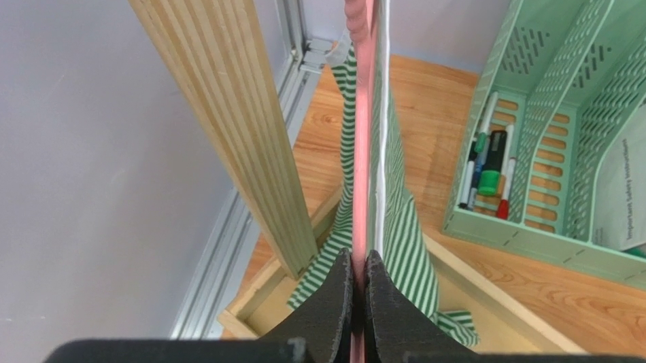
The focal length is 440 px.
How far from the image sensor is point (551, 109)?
1.685 feet

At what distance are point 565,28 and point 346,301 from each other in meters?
0.579

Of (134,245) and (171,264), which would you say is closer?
(134,245)

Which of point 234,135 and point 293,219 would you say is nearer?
point 234,135

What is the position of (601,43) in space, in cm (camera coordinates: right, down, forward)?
(35.6, -17.7, 54.0)

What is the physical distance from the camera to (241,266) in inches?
24.54

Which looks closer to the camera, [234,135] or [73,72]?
[234,135]

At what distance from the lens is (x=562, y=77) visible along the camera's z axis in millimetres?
504

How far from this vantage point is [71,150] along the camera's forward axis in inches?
14.30

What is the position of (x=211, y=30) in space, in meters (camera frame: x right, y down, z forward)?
(-0.047, -0.064, 0.198)

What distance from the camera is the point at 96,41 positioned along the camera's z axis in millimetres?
360

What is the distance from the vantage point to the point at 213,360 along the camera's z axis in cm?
3.3

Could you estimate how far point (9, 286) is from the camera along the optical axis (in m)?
0.338

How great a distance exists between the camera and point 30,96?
0.316m

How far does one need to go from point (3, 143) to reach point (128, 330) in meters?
0.278

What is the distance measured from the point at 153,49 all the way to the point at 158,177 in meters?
0.134

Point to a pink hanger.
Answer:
[360,108]

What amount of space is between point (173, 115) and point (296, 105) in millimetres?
272
